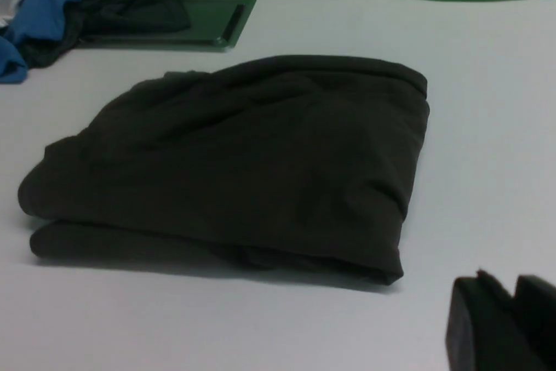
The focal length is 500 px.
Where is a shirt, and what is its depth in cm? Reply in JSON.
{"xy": [248, 164], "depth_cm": 39.4}
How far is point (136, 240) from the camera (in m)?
0.39
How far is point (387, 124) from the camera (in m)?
0.41
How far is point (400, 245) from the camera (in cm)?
38.2
